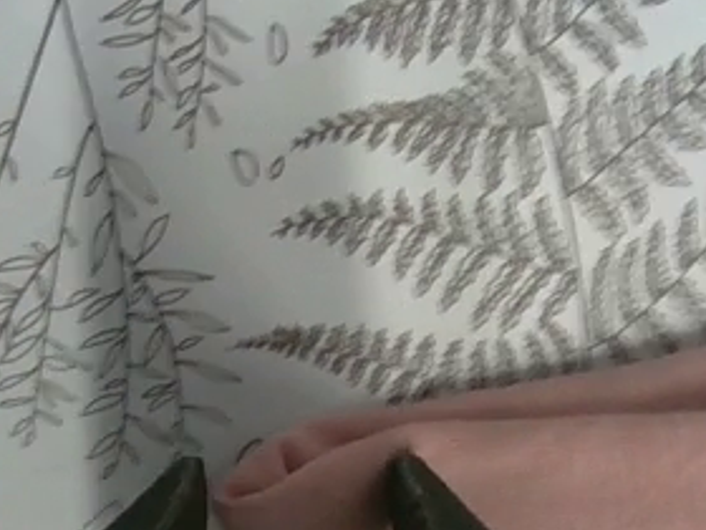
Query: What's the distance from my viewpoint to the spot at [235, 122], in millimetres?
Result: 137
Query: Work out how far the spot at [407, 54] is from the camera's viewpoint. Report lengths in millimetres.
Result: 138
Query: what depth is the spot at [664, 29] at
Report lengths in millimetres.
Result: 144
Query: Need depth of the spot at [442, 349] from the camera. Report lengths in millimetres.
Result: 151
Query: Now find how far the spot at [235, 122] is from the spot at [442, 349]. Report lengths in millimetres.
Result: 46
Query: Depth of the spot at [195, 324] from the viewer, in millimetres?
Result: 143
